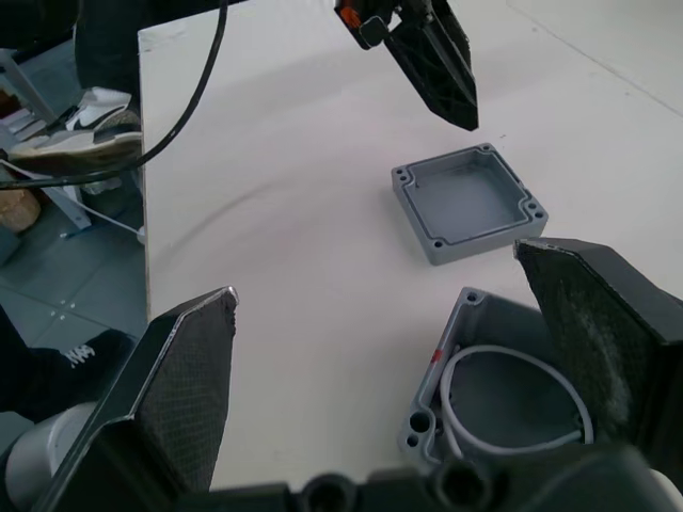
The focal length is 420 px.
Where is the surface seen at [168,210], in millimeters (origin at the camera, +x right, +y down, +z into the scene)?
(-117, -29, 278)

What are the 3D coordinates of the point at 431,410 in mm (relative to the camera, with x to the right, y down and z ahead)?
(32, 56, 150)

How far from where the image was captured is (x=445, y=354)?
0.160m

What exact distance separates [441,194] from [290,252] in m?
0.100

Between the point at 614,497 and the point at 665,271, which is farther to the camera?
the point at 665,271

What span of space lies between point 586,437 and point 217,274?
0.647 ft

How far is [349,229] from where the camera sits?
257 mm

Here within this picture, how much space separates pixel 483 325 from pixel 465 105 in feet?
0.457

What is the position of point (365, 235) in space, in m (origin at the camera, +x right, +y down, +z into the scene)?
(0.013, -0.011, 0.253)

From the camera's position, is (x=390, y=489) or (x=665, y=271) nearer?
(x=390, y=489)

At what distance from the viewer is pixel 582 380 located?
0.076m

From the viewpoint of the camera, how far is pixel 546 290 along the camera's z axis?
0.089m

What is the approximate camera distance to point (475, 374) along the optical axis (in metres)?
0.184

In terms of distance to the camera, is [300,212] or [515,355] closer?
[515,355]

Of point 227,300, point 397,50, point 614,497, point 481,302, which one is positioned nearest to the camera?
point 614,497

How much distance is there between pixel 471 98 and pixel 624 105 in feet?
0.555

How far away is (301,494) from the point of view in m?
0.052

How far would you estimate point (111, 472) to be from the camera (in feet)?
0.193

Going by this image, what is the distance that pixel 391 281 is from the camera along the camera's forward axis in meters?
0.231

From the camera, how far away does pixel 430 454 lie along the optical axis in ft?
0.494

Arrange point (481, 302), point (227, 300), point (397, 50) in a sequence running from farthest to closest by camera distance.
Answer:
1. point (397, 50)
2. point (481, 302)
3. point (227, 300)

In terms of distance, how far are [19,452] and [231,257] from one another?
0.847 ft

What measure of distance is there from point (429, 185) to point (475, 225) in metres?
0.043
